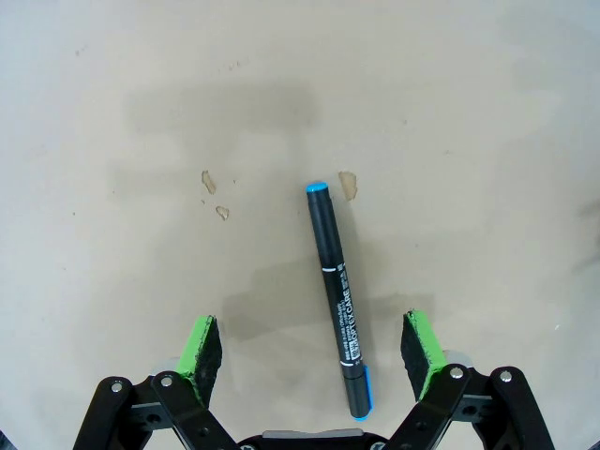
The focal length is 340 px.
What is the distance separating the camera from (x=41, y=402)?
17.2 cm

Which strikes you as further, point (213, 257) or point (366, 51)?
point (213, 257)

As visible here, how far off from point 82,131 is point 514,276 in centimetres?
22.4

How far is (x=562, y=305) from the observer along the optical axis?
16.1cm

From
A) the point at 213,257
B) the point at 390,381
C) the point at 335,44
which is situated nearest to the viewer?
the point at 335,44

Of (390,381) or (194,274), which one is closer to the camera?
(194,274)

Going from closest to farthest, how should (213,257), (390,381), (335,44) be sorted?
(335,44)
(213,257)
(390,381)

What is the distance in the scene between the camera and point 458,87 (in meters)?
0.128

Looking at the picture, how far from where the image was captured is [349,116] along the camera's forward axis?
131 mm

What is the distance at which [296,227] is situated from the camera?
14.2cm

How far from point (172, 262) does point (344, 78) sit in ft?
0.354

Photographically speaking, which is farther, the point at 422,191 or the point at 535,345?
the point at 535,345

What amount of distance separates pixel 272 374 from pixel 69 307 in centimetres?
11.5

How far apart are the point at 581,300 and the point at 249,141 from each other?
0.723 feet

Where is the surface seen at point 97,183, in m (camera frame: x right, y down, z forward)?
(-0.091, -0.021, 0.134)

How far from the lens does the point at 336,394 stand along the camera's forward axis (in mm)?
168

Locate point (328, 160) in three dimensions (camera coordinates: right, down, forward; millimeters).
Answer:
(12, -28, 135)

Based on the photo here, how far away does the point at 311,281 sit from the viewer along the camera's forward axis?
0.149 metres

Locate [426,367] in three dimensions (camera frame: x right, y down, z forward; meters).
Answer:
(0.044, 0.048, 0.106)

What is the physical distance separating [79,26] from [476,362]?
27.2cm

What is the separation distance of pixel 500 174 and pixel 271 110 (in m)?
0.108

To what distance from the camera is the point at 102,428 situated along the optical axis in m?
0.071

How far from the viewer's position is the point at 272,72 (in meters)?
0.125
